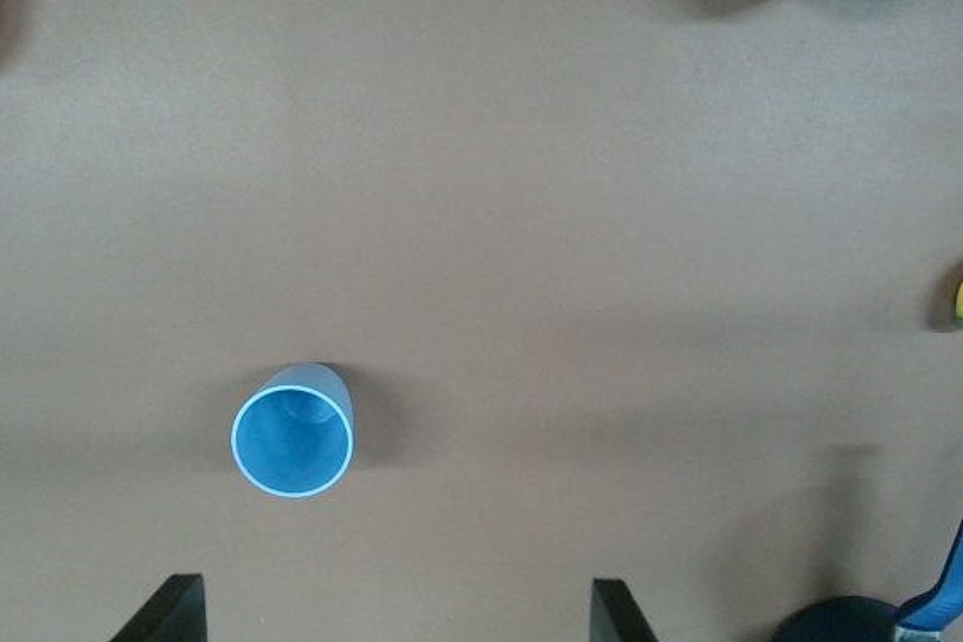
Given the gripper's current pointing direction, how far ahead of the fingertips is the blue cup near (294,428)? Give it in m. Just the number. 0.353
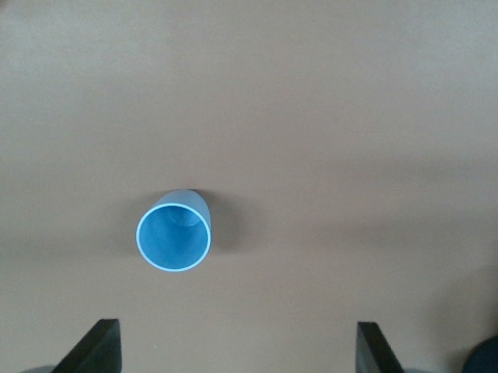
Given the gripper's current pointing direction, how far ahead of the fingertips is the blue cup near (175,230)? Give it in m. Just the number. 0.352
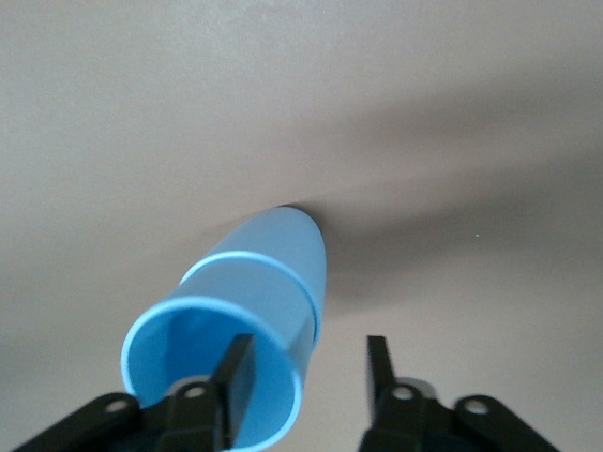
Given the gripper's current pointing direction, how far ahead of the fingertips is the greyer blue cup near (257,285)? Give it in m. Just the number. 0.017
